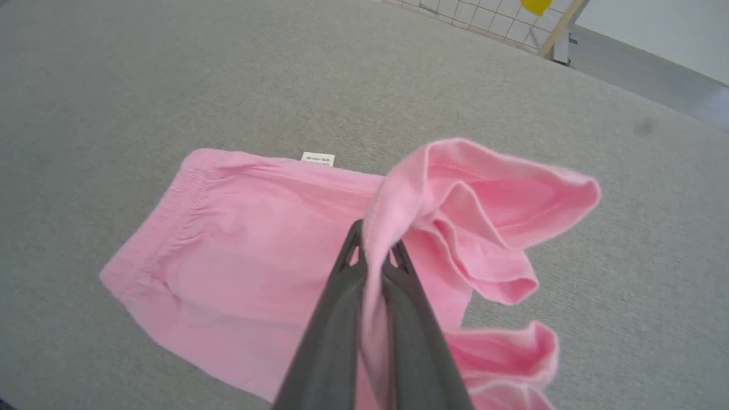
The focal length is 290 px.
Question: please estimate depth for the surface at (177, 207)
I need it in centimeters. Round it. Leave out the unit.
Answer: 21

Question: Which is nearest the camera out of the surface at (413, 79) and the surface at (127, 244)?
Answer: surface at (127, 244)

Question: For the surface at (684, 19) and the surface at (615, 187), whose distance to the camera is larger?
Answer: surface at (684, 19)

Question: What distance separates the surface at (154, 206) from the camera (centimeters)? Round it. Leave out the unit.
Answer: 22

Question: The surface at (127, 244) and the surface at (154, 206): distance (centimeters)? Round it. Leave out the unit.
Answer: 3

